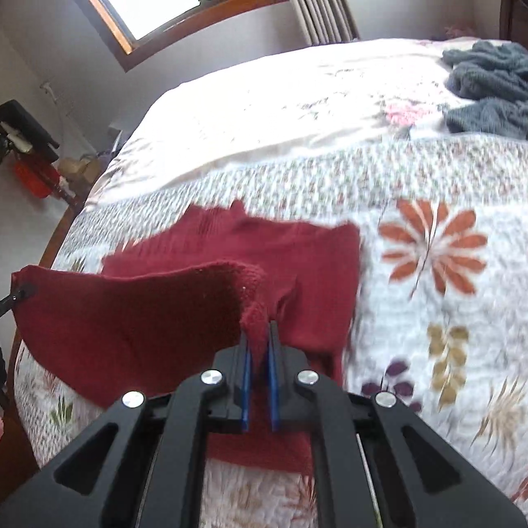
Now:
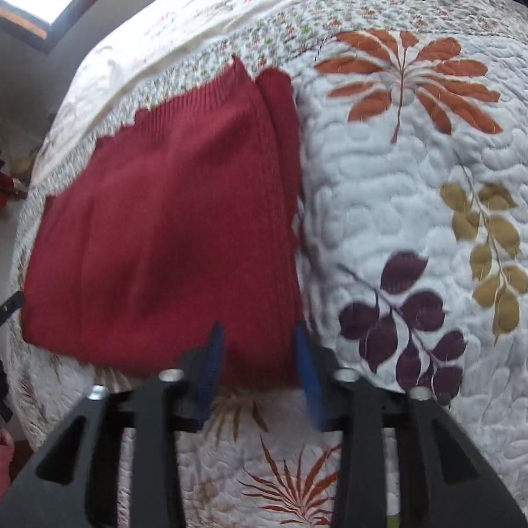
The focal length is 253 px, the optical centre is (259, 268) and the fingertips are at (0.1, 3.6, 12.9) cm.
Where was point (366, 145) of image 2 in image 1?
[395, 297]
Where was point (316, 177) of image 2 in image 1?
[364, 309]
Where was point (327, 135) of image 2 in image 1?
[375, 285]
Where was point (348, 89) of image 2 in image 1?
[394, 255]
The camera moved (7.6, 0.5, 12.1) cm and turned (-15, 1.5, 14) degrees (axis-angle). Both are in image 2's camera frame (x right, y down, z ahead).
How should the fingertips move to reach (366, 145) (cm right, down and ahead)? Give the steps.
In image 1: (395, 297)
Lens distortion: too large to triangulate
Estimated depth ~ 13.5 cm
Right of the camera ~ 6.7 cm
Down from the camera ~ -7.7 cm
Offset = (right, down, depth) - fingertips = (6.7, -7.7, 13.5) - (0.1, 3.6, 12.9) = (6.6, -11.3, 0.6) cm
Would the fingertips close on that exact spot? no
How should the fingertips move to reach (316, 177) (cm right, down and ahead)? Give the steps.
In image 1: (364, 309)
Lens distortion: too large to triangulate
Estimated depth ~ 15.3 cm
Right of the camera ~ 3.7 cm
Down from the camera ~ -5.9 cm
Offset = (right, down, depth) - fingertips = (3.7, -5.9, 15.3) - (0.1, 3.6, 12.9) = (3.6, -9.5, 2.4) cm
Would the fingertips close on that exact spot? no
